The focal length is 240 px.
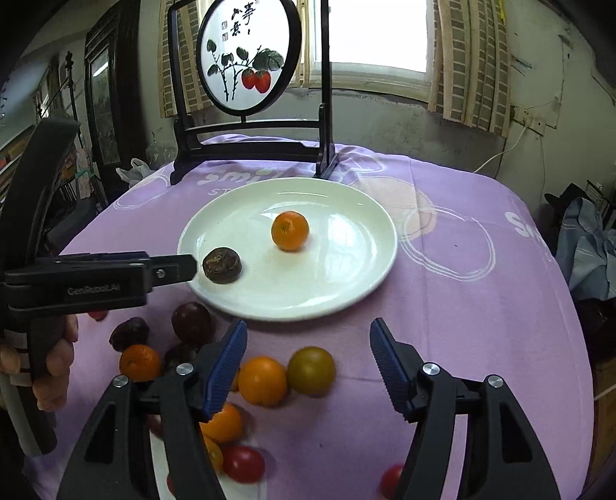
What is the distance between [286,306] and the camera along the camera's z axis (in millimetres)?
220

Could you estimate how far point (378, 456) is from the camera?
4.93 inches

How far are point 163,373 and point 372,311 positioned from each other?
0.205 meters

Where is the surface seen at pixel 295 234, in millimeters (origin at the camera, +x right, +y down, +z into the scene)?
(-15, -30, 260)

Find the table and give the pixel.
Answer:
(520, 308)

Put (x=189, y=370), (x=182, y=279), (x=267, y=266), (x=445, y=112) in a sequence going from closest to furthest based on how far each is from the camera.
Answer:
1. (x=189, y=370)
2. (x=182, y=279)
3. (x=267, y=266)
4. (x=445, y=112)

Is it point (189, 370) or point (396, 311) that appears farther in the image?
point (396, 311)

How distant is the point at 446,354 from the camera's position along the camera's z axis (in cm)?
17.8

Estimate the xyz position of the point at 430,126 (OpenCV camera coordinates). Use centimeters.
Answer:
(50.4, -56.3, 77.8)

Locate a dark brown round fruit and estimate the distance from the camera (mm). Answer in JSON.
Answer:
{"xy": [222, 265], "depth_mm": 229}

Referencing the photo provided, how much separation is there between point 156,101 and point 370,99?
126.5 centimetres

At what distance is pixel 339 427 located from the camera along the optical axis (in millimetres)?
145

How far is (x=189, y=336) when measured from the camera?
0.179 m

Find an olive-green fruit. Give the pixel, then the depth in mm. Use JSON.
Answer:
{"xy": [311, 370], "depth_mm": 152}

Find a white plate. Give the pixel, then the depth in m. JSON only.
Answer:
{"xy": [327, 277], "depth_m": 0.247}

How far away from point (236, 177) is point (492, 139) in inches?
39.81

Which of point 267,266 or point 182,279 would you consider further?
point 267,266

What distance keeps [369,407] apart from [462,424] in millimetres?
85

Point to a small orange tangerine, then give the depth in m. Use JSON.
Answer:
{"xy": [290, 231], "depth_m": 0.259}

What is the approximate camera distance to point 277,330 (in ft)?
0.687

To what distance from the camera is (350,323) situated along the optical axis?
0.212 meters

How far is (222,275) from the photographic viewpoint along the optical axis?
226 mm

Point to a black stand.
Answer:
(250,58)
